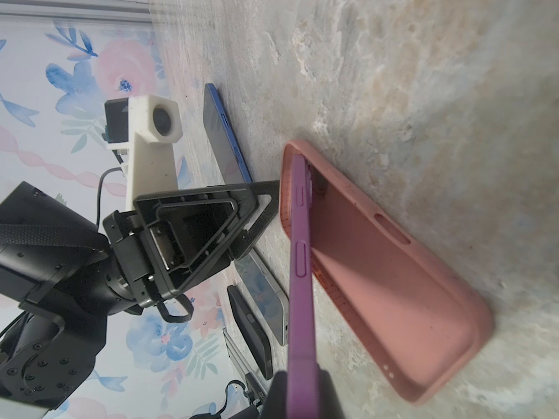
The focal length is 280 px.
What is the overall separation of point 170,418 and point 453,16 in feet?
2.80

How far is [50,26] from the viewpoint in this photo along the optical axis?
2.092ft

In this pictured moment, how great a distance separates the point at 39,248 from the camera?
0.712 feet

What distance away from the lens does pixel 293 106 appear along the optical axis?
194 millimetres

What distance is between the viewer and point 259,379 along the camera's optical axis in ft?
1.57

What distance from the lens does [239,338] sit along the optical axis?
1.854ft

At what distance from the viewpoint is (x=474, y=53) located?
0.287 ft

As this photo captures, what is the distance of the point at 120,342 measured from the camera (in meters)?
0.64

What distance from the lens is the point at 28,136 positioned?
0.61 metres

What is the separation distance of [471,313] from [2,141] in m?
0.80

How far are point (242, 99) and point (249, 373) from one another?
0.47m

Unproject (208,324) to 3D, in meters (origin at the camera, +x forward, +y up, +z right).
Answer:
(0.726, -0.279, -0.180)

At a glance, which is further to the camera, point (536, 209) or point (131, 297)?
point (131, 297)

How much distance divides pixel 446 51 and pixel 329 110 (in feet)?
0.23

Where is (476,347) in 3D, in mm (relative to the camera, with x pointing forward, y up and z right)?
(96, -48, 73)

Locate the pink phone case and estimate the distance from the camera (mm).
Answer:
(390,288), 136 mm

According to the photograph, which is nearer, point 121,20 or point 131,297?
point 131,297

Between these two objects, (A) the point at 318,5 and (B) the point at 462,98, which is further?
(A) the point at 318,5
